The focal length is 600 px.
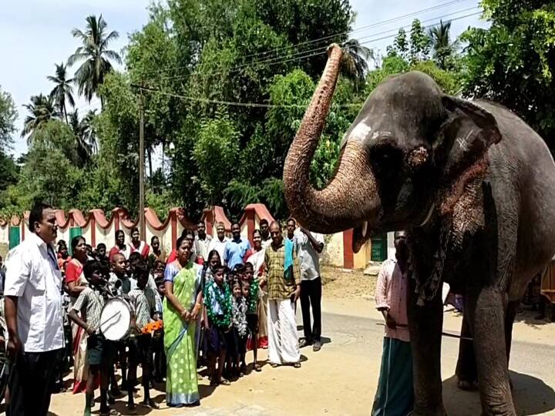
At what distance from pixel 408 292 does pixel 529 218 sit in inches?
40.1

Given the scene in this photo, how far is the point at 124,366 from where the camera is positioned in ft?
20.9

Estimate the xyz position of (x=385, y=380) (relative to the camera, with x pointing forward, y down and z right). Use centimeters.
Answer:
(491, 141, 88)

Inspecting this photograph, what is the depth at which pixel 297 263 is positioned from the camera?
770cm

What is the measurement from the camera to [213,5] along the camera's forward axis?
2270 cm

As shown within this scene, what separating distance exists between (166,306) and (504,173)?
11.1 feet

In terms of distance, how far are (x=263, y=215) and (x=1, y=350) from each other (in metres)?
9.57

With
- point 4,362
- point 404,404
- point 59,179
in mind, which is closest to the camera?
point 404,404

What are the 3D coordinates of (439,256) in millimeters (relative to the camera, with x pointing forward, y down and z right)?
(3791, 302, 1018)

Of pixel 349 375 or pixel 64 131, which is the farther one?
pixel 64 131

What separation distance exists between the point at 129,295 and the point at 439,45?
34895mm

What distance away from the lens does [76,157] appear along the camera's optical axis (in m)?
37.6

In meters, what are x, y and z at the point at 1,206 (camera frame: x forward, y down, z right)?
(36.47, -0.12, -16.63)

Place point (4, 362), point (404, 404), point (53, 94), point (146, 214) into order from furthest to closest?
1. point (53, 94)
2. point (146, 214)
3. point (4, 362)
4. point (404, 404)

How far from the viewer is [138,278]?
6.11m

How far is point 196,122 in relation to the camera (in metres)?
21.1

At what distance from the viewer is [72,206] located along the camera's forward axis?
30.0 m

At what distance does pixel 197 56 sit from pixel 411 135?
2168 cm

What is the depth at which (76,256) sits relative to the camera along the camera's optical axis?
754 cm

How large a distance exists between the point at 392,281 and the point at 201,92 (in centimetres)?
1737

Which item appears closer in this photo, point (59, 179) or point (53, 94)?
point (59, 179)

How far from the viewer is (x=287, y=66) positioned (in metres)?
20.7

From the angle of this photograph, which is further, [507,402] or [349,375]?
[349,375]
